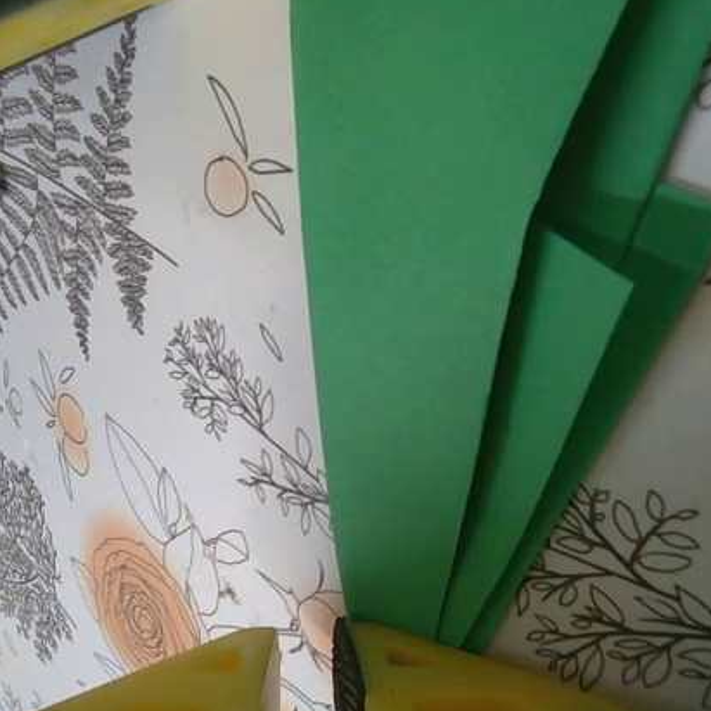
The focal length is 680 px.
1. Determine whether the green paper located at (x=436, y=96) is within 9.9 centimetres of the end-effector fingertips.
yes
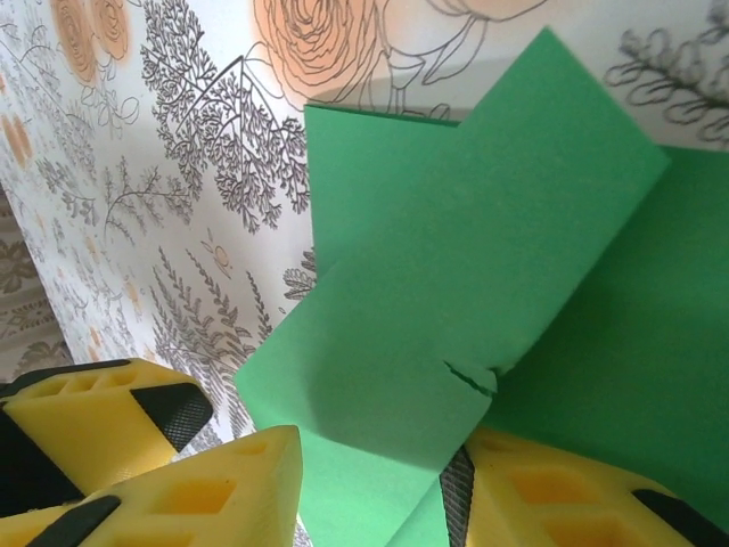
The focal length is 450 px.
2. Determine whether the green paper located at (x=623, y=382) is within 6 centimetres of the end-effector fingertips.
yes
